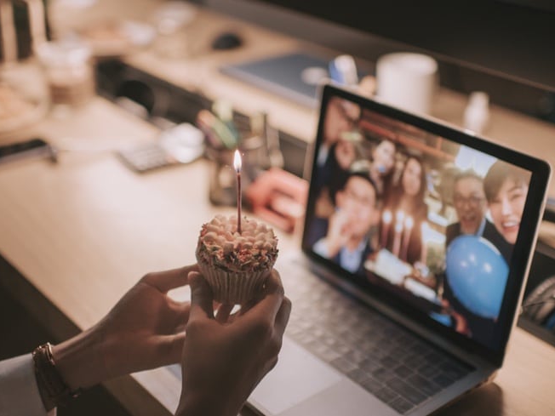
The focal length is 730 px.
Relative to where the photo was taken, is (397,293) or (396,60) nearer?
(397,293)

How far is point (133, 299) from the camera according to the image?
3.12 feet

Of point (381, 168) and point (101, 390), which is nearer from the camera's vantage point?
point (381, 168)

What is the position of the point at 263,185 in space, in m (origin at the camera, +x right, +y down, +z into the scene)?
(-0.03, -0.05, 1.44)

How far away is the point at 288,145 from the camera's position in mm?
1694

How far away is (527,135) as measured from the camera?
1.73 m

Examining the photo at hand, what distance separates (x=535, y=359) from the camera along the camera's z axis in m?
1.03

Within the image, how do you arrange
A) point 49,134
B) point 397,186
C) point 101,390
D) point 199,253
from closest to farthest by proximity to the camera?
point 199,253 → point 397,186 → point 101,390 → point 49,134

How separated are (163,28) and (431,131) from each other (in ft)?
4.45

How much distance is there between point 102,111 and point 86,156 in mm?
300

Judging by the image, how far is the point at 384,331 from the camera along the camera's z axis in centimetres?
108

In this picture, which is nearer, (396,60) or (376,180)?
(376,180)

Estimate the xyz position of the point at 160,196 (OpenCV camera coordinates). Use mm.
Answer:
(-236, -22, 1485)

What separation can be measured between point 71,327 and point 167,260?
8.4 inches

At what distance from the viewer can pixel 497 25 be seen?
1.03m

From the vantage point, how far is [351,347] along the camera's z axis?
3.41ft

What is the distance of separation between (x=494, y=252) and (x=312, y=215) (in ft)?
1.14

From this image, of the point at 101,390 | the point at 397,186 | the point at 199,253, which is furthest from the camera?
the point at 101,390

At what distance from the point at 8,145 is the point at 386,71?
2.88 ft

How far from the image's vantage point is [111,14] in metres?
2.54

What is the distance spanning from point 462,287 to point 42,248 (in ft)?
2.41

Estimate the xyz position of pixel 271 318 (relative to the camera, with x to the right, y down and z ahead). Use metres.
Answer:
(-0.01, 0.12, 0.81)

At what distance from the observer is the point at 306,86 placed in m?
1.92
